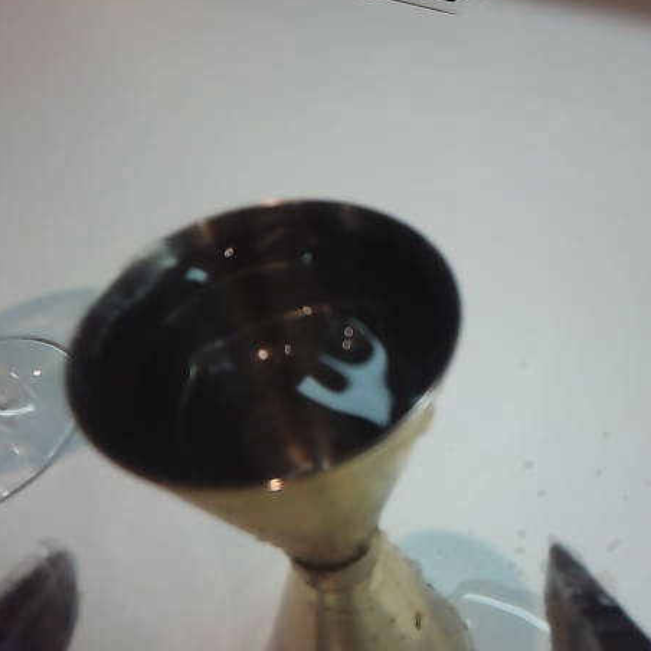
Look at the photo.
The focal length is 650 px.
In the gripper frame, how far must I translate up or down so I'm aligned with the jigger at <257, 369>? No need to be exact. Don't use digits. Up: three centimetres.
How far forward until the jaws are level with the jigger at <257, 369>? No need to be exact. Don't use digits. One centimetre.
